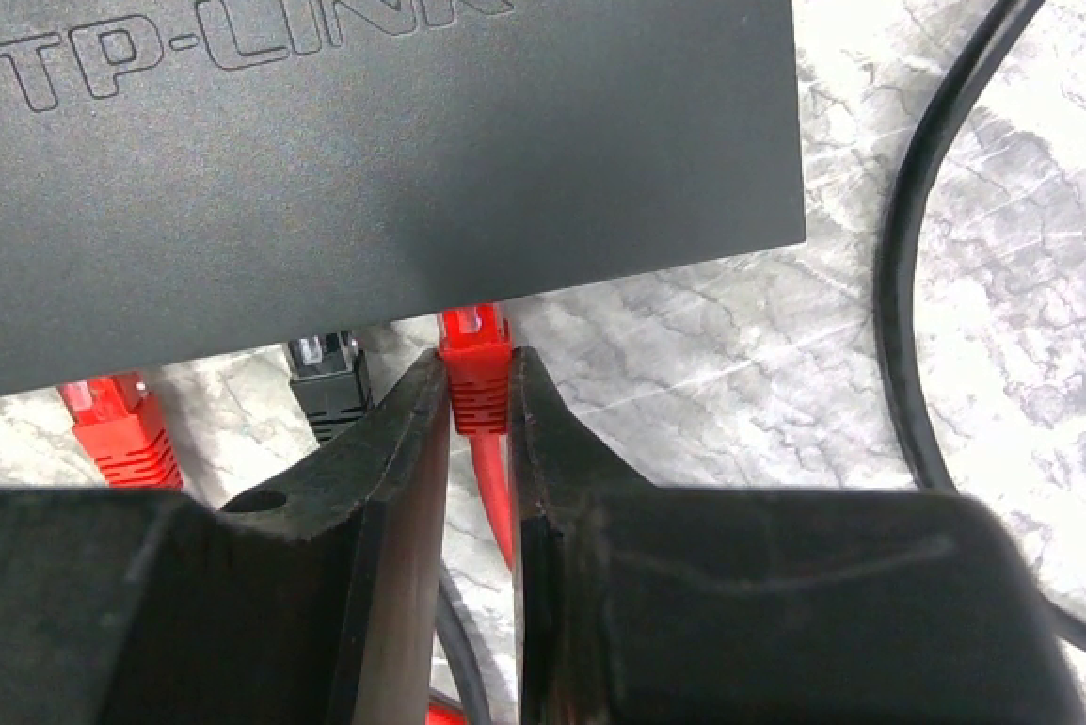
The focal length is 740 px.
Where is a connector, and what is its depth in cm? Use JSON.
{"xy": [328, 366], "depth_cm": 13.7}
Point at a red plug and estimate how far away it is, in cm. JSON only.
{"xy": [119, 428], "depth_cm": 14.2}
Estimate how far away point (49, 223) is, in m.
0.116
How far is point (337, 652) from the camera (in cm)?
6.2
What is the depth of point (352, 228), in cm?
11.7
